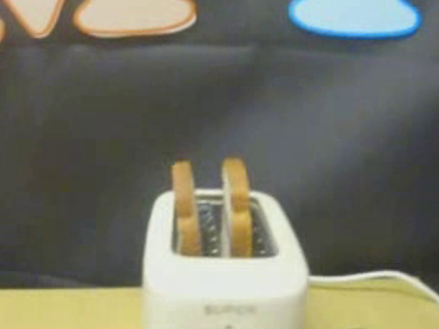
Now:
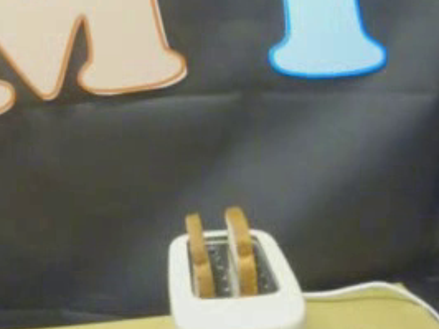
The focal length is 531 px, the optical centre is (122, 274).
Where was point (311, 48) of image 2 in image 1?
[336, 4]
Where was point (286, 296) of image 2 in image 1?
[284, 263]
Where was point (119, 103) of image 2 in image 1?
[118, 48]
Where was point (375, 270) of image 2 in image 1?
[391, 258]
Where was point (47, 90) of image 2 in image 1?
[39, 27]
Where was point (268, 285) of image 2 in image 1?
[264, 250]
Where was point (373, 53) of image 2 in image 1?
[406, 16]
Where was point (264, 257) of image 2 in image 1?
[264, 219]
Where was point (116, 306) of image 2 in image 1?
[94, 274]
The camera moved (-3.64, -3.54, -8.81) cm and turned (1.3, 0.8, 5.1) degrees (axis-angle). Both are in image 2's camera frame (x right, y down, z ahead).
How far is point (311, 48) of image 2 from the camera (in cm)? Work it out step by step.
Same point in image 1: (336, 4)
Lens distortion: too large to triangulate
Depth by eye ≈ 63.9 cm
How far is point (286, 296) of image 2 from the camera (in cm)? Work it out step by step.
Same point in image 1: (284, 263)
Lens distortion: too large to triangulate
Depth by eye ≈ 47.5 cm
